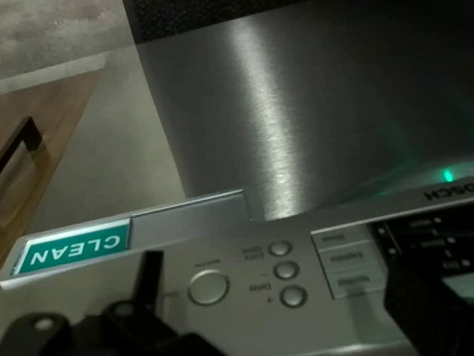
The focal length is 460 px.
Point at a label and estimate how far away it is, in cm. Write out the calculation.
Location: (81, 244)
Edge pixels: (21, 257), (128, 234)
Size in pixels = sqrt((128 - 21)**2 + (257 - 234)**2) = 109 px
Real size ~ 7.6 cm
Depth = focal length * real size / size in pixels = 460 * 7.6 / 109 = 32.1 cm
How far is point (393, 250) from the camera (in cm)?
23.1
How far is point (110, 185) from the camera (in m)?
0.377
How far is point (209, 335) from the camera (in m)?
0.218
